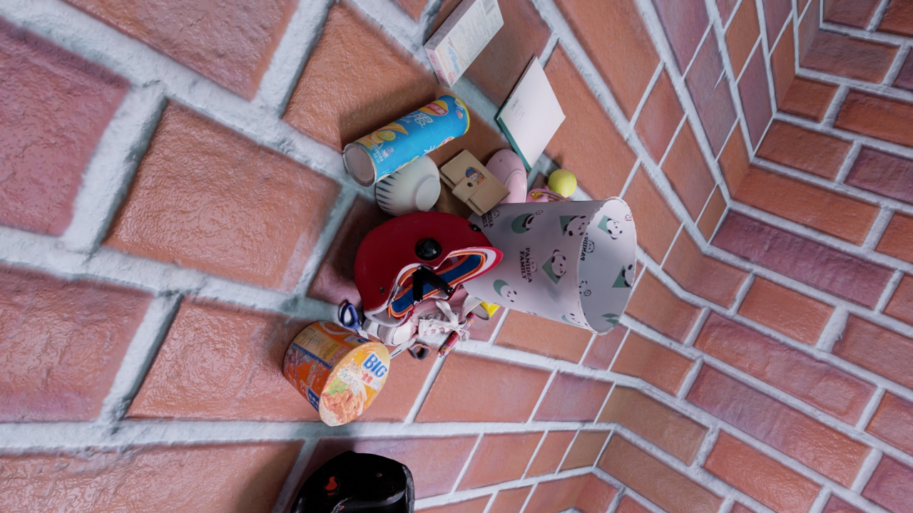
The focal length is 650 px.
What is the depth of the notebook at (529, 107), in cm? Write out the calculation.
Endpoints: (536, 57), (529, 171)
Physical span ≈ 23.0 cm
Apparent span = √((536 − 529)² + (171 − 57)²) = 114 px
Depth = focal length × physical span / apparent span = 650 × 23.0 / 114 = 131.1 cm
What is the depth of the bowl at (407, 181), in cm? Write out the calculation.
Endpoints: (378, 205), (439, 170)
Physical span ≈ 11.4 cm
Apparent span = √((439 − 378)² + (205 − 170)²) = 70 px
Depth = focal length × physical span / apparent span = 650 × 11.4 / 70 = 105.9 cm
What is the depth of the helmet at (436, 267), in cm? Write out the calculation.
Endpoints: (365, 316), (498, 249)
Physical span ≈ 24.1 cm
Apparent span = √((498 − 365)² + (316 − 249)²) = 149 px
Depth = focal length × physical span / apparent span = 650 × 24.1 / 149 = 105.1 cm
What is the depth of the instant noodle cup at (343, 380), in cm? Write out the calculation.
Endpoints: (301, 331), (372, 402)
Physical span ≈ 16.4 cm
Apparent span = √((372 − 301)² + (402 − 331)²) = 100 px
Depth = focal length × physical span / apparent span = 650 × 16.4 / 100 = 106.6 cm
